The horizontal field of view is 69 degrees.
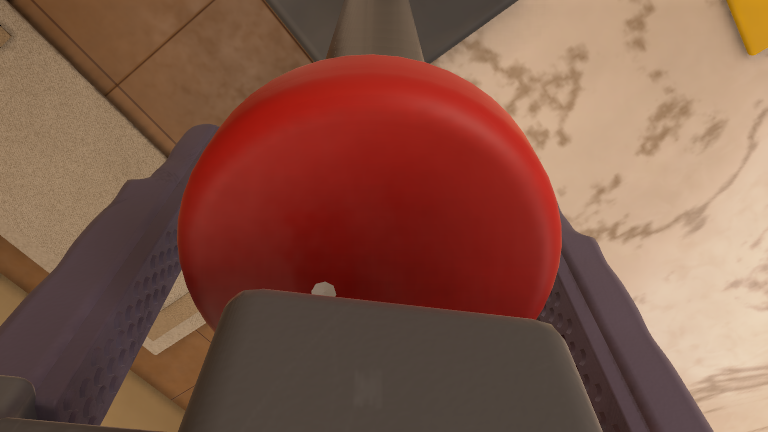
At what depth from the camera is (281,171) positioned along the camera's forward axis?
0.066 meters

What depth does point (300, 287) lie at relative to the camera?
0.246ft

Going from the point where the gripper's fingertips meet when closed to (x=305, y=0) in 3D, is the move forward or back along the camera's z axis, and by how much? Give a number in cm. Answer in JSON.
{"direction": "forward", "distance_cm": 22.3}

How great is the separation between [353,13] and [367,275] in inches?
4.51

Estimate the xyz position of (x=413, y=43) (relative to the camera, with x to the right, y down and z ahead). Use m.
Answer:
(0.008, -0.045, 0.146)

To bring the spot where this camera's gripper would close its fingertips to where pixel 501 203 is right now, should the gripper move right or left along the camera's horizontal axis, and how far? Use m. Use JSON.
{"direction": "right", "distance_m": 0.019}

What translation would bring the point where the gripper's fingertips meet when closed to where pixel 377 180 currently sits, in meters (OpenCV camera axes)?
(0.004, 0.009, -0.101)

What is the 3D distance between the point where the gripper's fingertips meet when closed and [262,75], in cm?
127.6

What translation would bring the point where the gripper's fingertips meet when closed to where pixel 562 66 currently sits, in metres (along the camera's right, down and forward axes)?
(0.150, -0.108, 0.288)

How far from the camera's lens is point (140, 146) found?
1437 millimetres

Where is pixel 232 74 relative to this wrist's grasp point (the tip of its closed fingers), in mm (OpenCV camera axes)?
(-363, -330, 1197)

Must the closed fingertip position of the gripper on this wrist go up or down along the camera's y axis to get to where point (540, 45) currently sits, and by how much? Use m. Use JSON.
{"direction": "up", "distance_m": 0.122}

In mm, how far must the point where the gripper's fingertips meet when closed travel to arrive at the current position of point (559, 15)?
335

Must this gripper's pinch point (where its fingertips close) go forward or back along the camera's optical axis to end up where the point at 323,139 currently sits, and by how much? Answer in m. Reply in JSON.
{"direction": "back", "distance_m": 0.104}

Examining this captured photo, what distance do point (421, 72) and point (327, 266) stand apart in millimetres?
27

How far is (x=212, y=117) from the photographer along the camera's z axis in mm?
1420

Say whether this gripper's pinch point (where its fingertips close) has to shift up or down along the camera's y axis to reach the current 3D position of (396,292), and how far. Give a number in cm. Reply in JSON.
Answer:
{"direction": "down", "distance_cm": 2.4}

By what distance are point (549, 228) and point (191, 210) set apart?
0.147 ft

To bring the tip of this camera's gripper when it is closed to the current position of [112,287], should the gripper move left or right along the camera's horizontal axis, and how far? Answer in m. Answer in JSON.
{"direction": "left", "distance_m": 0.041}

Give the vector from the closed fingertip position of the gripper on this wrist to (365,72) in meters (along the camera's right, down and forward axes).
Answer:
(0.003, -0.003, -0.104)
